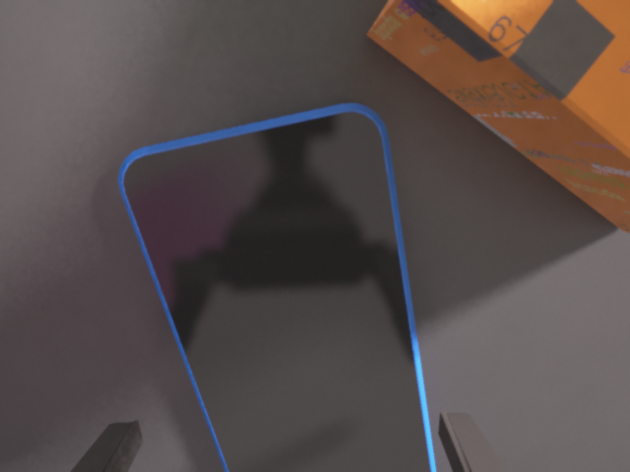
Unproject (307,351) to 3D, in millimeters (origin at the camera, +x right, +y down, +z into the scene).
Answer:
(-2, 35, 117)

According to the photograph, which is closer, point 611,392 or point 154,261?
point 154,261

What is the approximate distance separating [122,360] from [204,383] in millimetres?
30

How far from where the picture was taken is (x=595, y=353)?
0.424 ft

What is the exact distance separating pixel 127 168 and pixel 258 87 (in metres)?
0.040

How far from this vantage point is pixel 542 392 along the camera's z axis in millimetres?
134

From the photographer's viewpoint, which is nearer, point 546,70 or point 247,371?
point 546,70

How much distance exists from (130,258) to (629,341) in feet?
0.535

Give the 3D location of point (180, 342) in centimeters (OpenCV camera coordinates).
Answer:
(-4.0, 3.2, 11.5)

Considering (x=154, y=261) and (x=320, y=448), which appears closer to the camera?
(x=154, y=261)

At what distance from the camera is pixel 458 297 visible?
0.398 feet

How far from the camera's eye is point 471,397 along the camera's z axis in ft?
0.439

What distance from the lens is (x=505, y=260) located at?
0.118 meters

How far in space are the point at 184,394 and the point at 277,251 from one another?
0.065 m

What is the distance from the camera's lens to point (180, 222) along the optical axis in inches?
4.07

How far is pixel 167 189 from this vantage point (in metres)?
0.100

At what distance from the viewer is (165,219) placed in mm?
103
